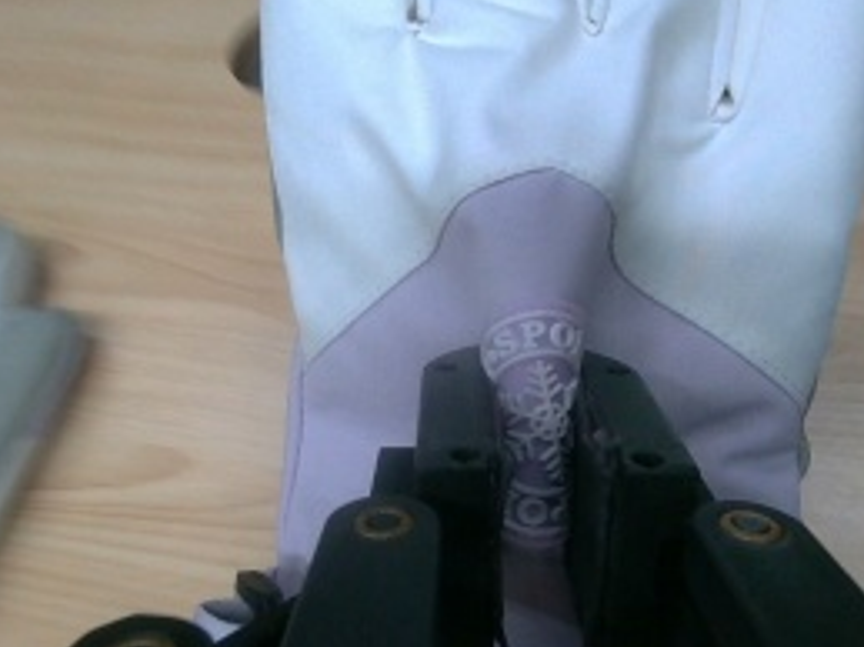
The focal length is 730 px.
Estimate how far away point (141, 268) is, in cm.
23.6
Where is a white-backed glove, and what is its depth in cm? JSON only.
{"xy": [568, 148], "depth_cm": 11.2}
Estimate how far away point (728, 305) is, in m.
0.128
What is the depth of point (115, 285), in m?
0.235
